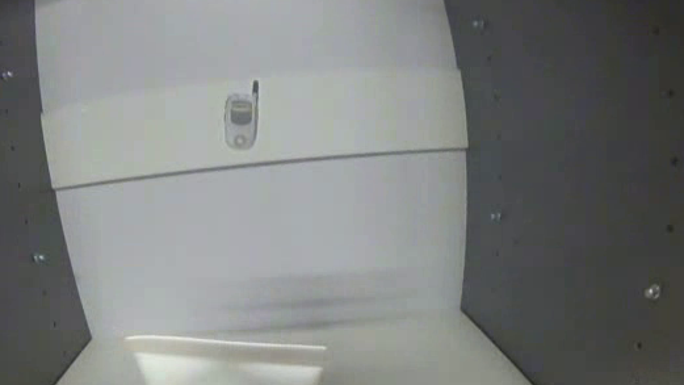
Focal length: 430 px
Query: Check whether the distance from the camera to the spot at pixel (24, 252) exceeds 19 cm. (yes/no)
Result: Yes
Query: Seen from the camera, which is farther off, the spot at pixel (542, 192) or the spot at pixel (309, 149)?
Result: The spot at pixel (309, 149)
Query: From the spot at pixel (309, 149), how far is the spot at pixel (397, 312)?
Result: 17.2 cm
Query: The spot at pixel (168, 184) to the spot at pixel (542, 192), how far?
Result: 26.1 cm
